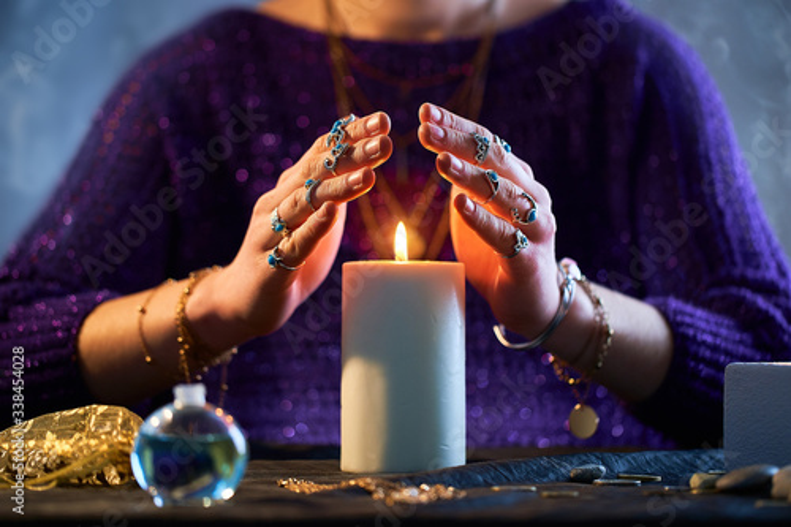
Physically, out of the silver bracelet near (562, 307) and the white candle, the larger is the white candle.
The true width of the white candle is 2.7 in.
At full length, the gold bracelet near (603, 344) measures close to 4.2 in.
